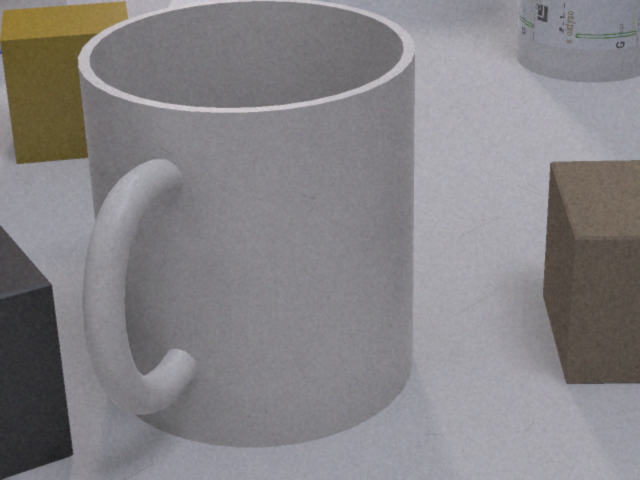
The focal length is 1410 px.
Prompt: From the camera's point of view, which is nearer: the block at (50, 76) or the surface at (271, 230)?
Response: The surface at (271, 230), I think.

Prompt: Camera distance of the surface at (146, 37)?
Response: Around 41.0 centimetres.

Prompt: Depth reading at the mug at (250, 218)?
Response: Estimated at 35.4 centimetres.

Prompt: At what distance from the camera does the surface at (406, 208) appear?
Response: 38.6 centimetres or so.

